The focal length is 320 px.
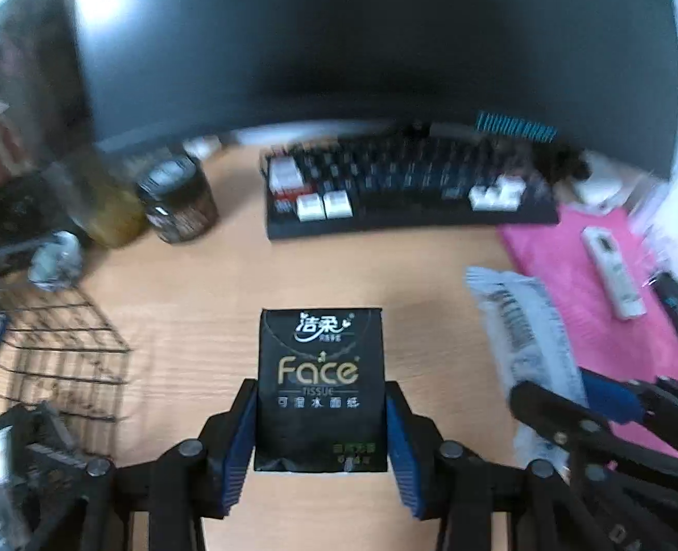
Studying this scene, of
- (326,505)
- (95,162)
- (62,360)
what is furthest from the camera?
(95,162)

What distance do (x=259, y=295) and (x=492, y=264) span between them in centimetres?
21.3

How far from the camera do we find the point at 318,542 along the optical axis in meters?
0.146

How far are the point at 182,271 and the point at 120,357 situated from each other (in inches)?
3.76

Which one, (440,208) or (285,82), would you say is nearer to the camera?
(285,82)

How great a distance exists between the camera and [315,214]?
272 mm

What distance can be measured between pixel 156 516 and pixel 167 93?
0.224 m

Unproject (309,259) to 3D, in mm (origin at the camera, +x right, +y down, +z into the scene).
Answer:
(-25, -14, 273)

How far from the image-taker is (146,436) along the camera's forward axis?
6.99 inches

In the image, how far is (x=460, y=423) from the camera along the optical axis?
0.194 meters

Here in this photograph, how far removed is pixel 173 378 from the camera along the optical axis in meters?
0.206

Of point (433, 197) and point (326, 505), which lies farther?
point (433, 197)

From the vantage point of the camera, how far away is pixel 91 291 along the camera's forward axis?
0.815 feet

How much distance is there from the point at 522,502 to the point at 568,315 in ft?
0.814

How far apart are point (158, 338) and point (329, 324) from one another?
181 mm

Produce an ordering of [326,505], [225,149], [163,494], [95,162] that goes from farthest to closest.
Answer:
[225,149], [95,162], [326,505], [163,494]

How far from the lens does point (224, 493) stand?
0.062 meters

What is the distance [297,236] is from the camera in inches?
10.68

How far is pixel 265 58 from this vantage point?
0.166 metres

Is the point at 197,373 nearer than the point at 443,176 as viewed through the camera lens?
Yes

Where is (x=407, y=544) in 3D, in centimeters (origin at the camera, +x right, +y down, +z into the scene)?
(4.8, 16.8, 14.5)

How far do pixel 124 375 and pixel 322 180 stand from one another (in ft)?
0.808

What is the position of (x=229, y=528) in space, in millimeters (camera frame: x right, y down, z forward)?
(-68, 161, 146)
